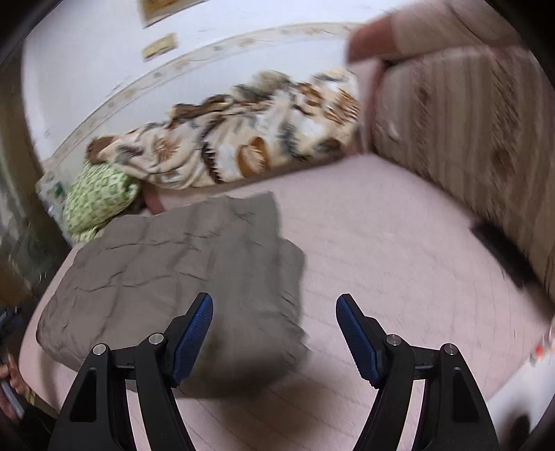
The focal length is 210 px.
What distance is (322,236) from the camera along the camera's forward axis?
1.189 ft

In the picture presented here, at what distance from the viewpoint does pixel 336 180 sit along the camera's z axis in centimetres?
53.0

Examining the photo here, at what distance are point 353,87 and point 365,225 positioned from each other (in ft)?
1.750

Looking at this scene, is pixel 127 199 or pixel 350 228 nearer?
pixel 350 228

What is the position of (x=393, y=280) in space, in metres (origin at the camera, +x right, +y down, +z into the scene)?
(0.158, 0.055, 0.247)

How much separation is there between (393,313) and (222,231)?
24.7 centimetres

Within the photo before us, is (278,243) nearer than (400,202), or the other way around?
(278,243)

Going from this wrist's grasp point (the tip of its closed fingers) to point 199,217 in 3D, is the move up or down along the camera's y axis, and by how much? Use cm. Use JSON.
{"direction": "up", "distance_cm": 7.0}

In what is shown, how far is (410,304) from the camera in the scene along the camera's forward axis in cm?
20.9

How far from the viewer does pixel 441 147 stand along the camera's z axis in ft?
1.089

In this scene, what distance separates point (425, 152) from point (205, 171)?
2.108 feet

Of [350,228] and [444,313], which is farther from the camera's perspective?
[350,228]

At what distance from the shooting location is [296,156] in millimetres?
595

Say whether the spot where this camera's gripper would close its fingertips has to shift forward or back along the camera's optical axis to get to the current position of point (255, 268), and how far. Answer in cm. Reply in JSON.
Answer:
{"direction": "forward", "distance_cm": 8.4}

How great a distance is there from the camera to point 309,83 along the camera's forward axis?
658 millimetres

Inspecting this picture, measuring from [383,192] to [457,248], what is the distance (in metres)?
0.224

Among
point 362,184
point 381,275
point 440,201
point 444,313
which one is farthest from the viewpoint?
point 362,184

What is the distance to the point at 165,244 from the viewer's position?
280 mm

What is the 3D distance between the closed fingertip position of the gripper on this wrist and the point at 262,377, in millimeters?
68

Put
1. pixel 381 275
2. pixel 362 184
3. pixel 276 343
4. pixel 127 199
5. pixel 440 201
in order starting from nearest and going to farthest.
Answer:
1. pixel 276 343
2. pixel 381 275
3. pixel 440 201
4. pixel 362 184
5. pixel 127 199

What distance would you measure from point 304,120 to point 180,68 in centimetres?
64.3

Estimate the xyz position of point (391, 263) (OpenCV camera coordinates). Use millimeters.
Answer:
(167, 36, 271)

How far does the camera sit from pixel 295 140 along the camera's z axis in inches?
22.70

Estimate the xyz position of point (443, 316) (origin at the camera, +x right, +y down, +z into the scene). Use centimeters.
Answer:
(19.7, 9.0, 17.8)

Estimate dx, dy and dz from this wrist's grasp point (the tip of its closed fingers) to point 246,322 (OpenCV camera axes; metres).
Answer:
(-0.023, 0.029, 0.030)

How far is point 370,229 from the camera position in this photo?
0.341 metres

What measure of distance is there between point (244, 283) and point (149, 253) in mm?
169
